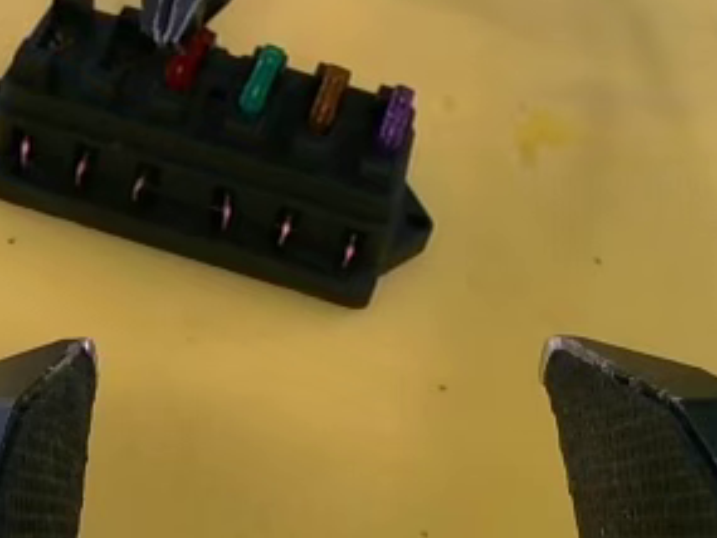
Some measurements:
the fuse box at (x=200, y=147) distance from lens (m) = 0.210
Euclidean distance the fuse box at (x=200, y=147) to pixel (x=602, y=6) (m) = 0.182
pixel (x=542, y=252) z-depth (m) = 0.258
straight-line distance pixel (x=338, y=182) to pixel (x=527, y=184) (m) = 0.077
